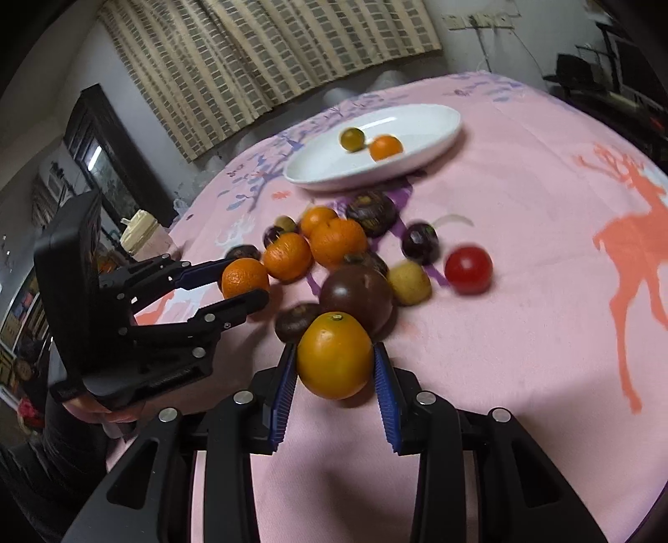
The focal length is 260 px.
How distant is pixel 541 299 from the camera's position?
11.0 centimetres

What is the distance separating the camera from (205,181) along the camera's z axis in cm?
122.7

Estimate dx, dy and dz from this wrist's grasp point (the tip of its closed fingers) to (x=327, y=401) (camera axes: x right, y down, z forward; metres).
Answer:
(-0.005, 0.029, 0.005)

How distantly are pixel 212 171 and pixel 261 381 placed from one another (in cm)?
158.4

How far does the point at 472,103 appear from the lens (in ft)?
1.058

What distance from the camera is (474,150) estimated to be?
0.752 ft

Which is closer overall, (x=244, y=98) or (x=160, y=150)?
(x=244, y=98)

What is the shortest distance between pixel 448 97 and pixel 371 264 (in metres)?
0.492

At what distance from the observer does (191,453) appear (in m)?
0.058

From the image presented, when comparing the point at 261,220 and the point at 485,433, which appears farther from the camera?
the point at 261,220

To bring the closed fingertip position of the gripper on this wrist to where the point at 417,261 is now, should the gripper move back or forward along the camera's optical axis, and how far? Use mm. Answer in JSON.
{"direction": "forward", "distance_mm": 37}

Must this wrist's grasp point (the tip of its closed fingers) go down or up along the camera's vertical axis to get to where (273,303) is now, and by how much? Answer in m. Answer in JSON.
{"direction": "up", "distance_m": 0.020}

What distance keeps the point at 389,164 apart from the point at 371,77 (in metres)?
1.039

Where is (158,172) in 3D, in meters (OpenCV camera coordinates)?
(-1.212, -0.769, 1.328)

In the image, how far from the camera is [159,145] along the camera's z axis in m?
1.177

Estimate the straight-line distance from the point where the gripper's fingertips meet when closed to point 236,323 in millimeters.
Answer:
74

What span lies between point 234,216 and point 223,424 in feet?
1.317

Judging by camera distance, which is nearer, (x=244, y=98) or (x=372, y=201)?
(x=372, y=201)

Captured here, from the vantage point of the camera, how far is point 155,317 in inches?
12.42

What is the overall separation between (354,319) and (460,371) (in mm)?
61

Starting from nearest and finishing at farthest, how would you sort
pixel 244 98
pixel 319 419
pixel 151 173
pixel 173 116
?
1. pixel 319 419
2. pixel 244 98
3. pixel 173 116
4. pixel 151 173

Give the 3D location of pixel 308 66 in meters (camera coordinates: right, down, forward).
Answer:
(-0.118, -0.942, 0.807)

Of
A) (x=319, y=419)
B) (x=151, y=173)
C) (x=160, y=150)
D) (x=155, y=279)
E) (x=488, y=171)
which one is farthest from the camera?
(x=151, y=173)

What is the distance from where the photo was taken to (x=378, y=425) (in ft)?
0.371

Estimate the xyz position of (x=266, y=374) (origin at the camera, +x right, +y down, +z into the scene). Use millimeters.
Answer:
(-27, 34, 92)

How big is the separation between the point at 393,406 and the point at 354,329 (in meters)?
0.044

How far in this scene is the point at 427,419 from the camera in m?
0.067
